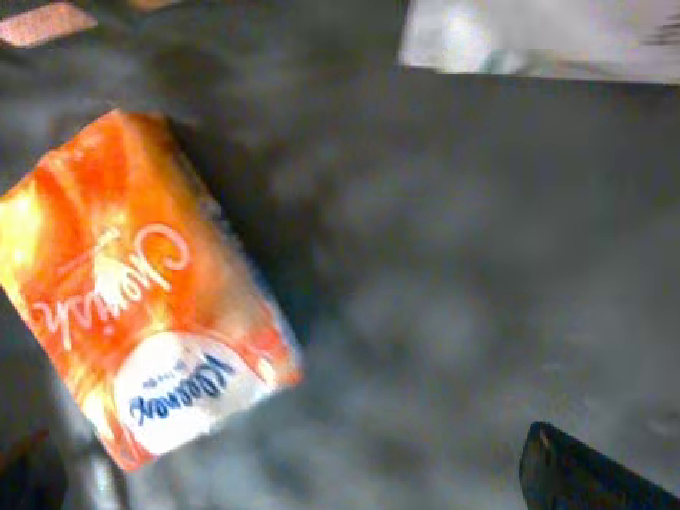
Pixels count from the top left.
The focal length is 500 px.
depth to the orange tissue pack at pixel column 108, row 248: 11.0 centimeters
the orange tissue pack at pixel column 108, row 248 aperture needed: 5.1 centimeters
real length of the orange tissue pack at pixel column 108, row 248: 7.2 centimeters
